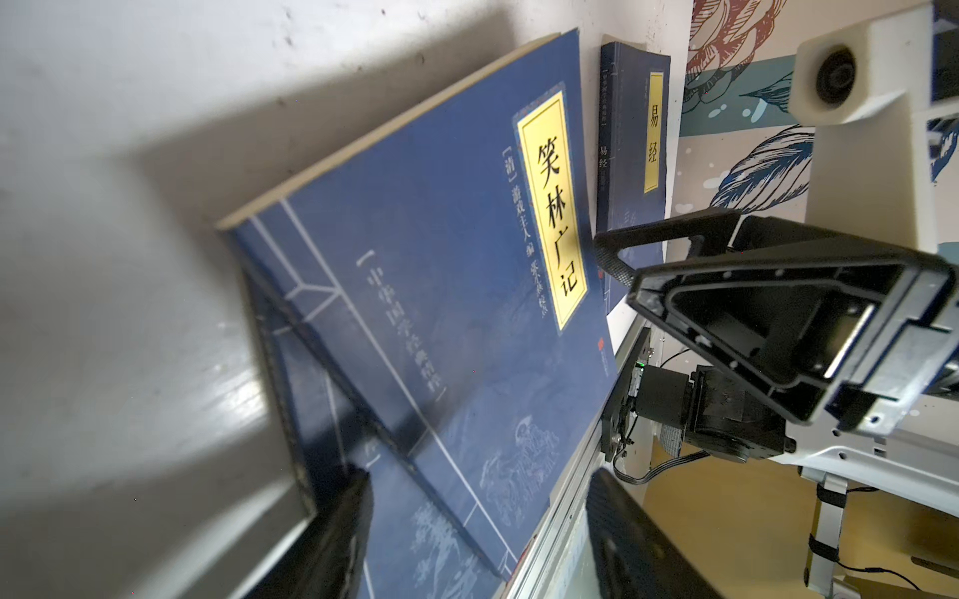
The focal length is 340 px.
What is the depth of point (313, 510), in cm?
8.9
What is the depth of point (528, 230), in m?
0.129
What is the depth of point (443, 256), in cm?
9.6
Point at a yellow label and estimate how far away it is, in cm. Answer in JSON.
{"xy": [544, 142], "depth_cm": 12.5}
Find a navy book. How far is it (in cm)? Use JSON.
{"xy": [421, 562], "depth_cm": 12.3}
